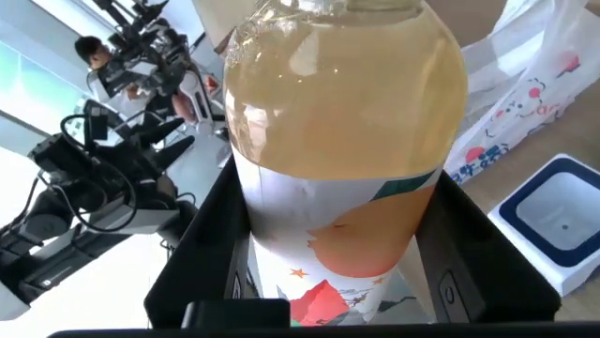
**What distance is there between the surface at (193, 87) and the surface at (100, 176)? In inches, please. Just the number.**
56.8

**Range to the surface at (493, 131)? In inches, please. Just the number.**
15.6

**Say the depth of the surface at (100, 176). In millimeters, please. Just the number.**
465

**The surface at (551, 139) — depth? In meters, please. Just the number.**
0.398

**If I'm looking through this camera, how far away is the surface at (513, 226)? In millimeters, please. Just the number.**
330

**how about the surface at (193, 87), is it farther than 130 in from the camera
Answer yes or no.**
No.

